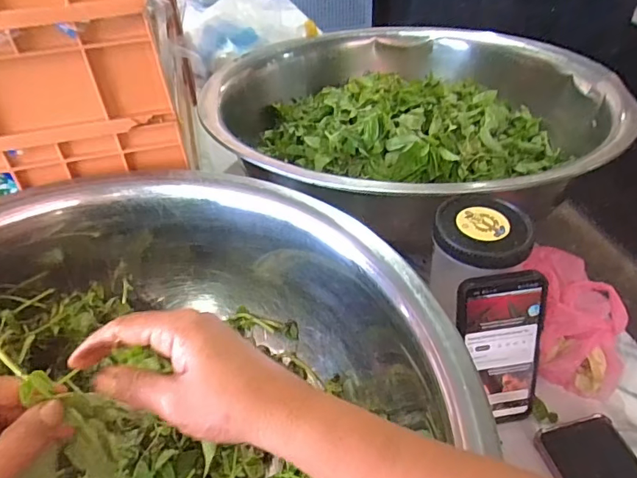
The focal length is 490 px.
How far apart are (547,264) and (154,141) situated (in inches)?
17.91

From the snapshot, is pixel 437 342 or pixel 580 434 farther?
pixel 580 434

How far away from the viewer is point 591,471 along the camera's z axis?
497 millimetres

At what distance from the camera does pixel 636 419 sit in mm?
499

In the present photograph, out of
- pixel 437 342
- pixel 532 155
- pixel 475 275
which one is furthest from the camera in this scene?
pixel 532 155

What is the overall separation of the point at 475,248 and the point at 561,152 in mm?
435

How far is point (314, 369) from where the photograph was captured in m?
0.530

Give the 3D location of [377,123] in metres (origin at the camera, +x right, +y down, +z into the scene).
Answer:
(0.074, -0.146, 0.616)

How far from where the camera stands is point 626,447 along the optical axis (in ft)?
1.517

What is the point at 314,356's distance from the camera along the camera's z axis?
1.745 feet

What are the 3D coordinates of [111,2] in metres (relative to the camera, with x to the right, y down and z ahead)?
(-0.190, -0.218, 0.451)

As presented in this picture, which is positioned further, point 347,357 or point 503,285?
point 347,357

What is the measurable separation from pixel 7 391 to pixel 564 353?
0.489 m

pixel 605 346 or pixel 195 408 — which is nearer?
pixel 195 408

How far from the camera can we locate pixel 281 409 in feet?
0.859

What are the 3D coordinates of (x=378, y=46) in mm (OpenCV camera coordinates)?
(121, -390, 987)

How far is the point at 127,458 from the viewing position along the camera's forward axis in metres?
0.413

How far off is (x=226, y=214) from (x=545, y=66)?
619mm

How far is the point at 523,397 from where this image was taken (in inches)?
19.46

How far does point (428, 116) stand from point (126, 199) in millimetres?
397

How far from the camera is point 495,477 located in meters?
0.246

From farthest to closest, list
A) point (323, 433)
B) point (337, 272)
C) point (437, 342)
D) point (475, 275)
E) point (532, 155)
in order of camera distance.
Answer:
point (532, 155) > point (337, 272) > point (475, 275) > point (437, 342) > point (323, 433)

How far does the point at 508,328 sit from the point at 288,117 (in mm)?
575
